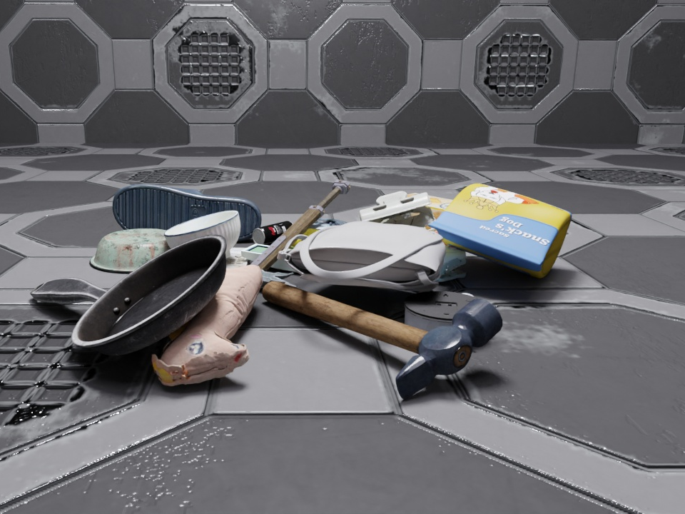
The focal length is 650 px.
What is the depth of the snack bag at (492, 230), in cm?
94.0
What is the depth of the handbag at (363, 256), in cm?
81.1
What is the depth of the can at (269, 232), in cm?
116.5
